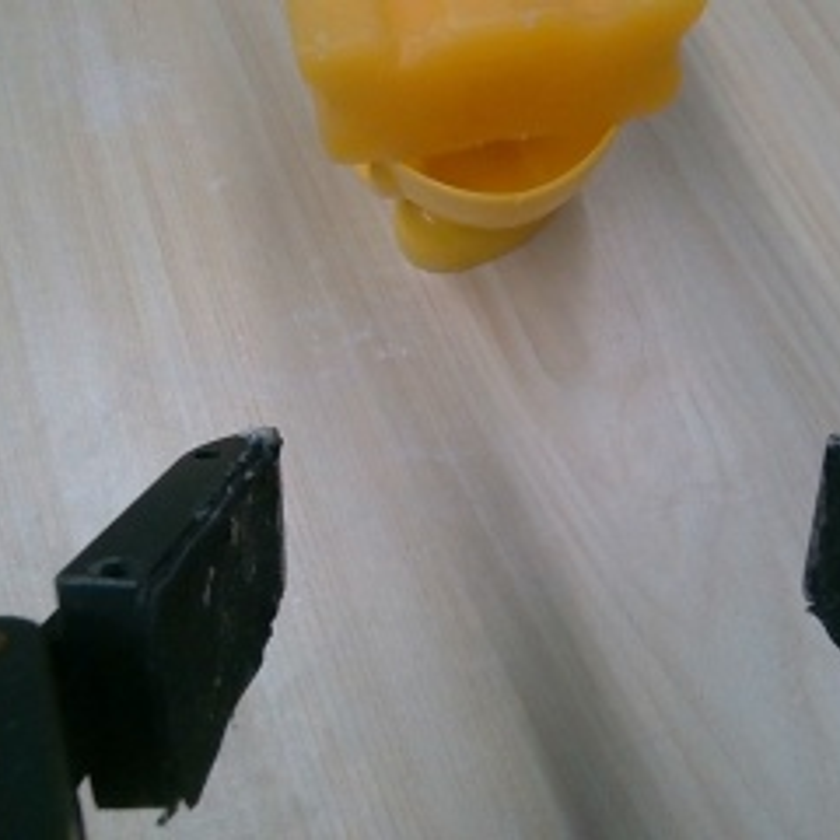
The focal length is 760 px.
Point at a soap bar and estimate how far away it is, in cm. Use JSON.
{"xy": [442, 78], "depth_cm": 13.0}
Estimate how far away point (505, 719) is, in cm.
16.9
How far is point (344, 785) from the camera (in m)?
0.165
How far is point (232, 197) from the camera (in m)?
0.216
